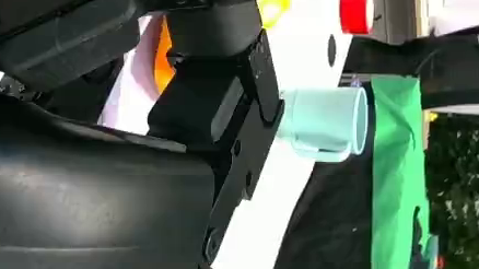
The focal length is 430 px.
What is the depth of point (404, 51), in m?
1.373
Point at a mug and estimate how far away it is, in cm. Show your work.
Pixel: (329, 125)
Opposite edges: (322, 90), (322, 162)
Span in pixels = 162 − 90 = 72 px
Actual span ≈ 8.3 cm
Distance from the camera = focal length × actual span / span in pixels = 430 × 8.3 / 72 = 49.6 cm
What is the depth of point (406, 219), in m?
0.941
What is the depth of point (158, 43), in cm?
30.1
